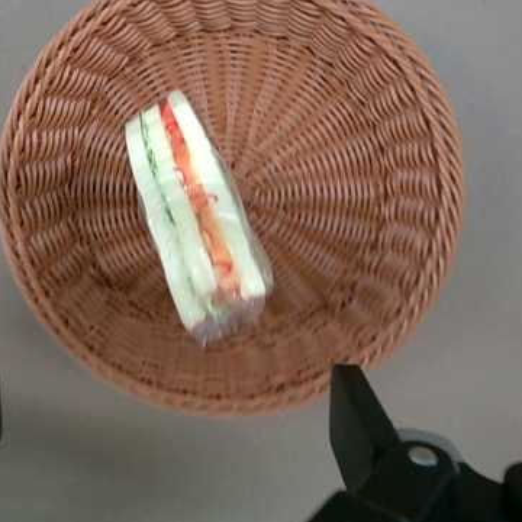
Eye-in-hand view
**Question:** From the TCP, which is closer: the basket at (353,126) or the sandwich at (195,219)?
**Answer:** the sandwich

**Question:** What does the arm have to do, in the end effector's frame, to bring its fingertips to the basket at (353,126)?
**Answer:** 11.0 cm to the right / 5.9 cm up / 23.2 cm forward

